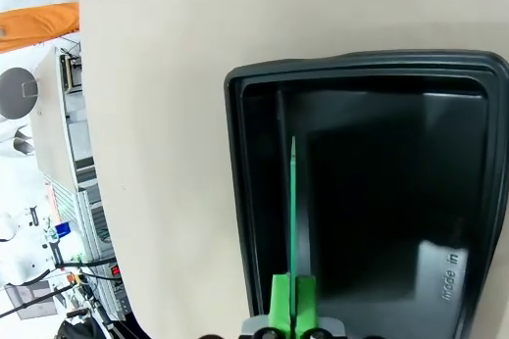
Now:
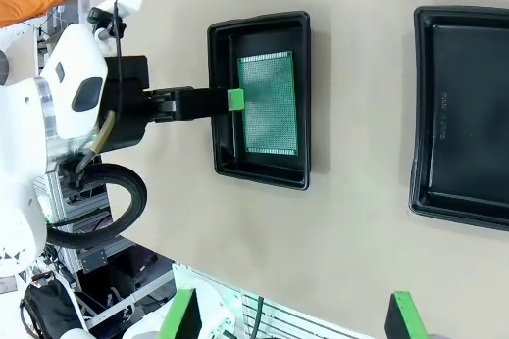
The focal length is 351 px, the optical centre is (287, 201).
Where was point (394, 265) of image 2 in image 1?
out of view
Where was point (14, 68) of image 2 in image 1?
[42, 89]
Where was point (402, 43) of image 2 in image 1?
out of view
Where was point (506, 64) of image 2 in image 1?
out of view
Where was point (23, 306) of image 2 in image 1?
out of view
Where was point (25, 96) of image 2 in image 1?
out of view
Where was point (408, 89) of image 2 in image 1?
out of view
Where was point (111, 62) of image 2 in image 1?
out of view
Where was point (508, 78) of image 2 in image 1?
out of view
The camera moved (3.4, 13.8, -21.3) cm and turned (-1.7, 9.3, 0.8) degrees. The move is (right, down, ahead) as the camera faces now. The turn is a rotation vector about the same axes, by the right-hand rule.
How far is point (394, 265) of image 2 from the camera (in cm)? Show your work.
In image 1: out of view, so can't triangulate
Depth by eye ≈ 38.2 cm
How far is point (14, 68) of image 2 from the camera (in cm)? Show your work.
In image 1: (42, 89)
Lens distortion: too large to triangulate
Depth by eye ≈ 129.1 cm
